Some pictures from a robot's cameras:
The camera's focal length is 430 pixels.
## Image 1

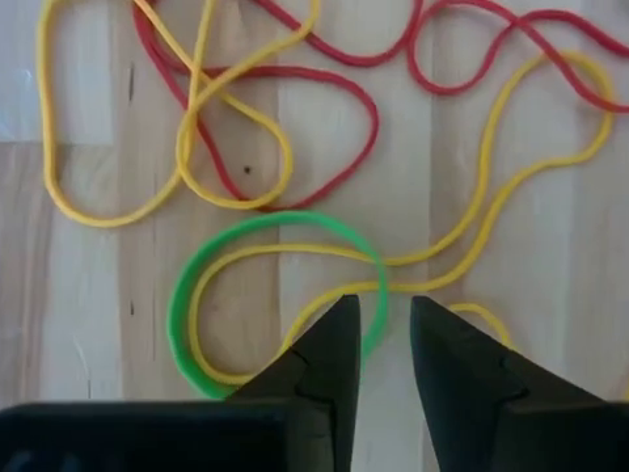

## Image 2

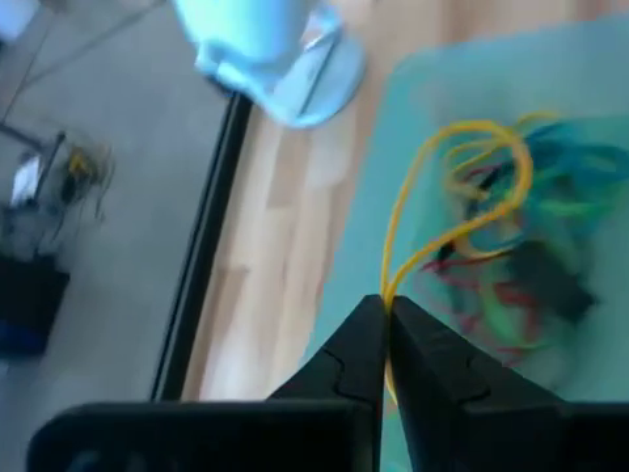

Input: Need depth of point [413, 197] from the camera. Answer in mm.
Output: 303 millimetres.
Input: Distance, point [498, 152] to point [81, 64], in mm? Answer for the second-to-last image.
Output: 116 millimetres.
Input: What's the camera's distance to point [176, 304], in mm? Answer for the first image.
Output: 119 millimetres.
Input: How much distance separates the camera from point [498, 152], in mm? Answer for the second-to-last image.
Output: 122 millimetres.
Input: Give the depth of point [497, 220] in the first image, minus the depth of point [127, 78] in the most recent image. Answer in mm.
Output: -2774 millimetres.
